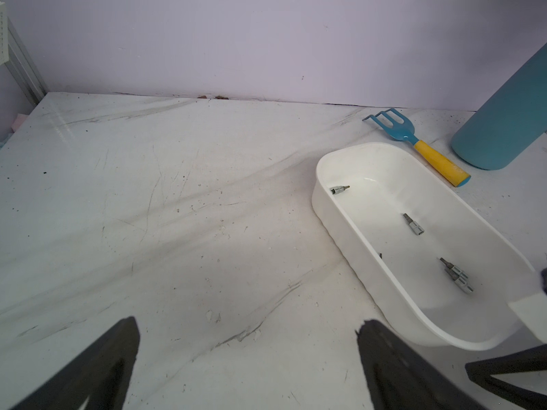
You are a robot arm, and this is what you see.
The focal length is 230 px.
Prompt: How far must I translate sideways so my jaws align with the plain white plastic storage box at (474, 249)?
Response: 0.281 m to the right

Prompt: How far must you still advance to be level with the plain white plastic storage box at (474, 249)?
Response: approx. 0.171 m

